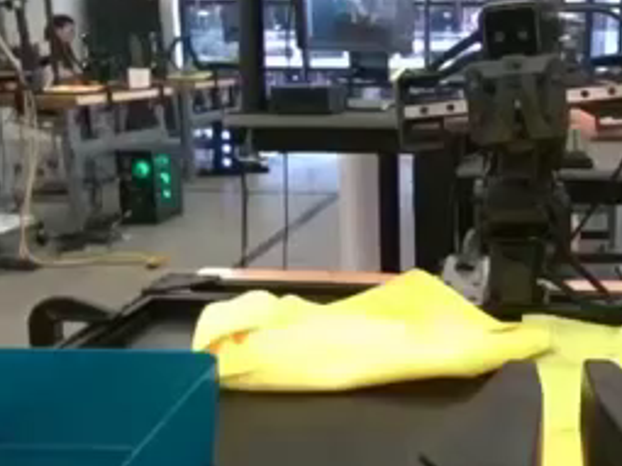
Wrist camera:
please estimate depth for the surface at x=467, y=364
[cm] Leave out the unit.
62.2
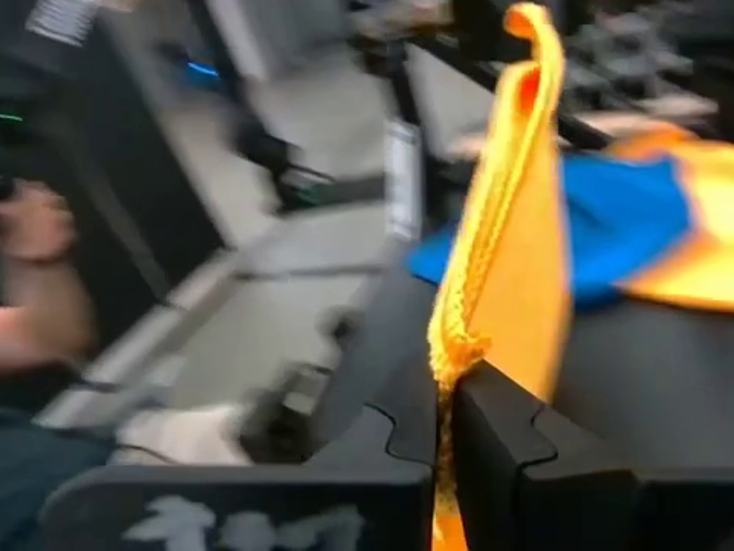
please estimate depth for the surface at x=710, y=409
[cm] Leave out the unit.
28.4
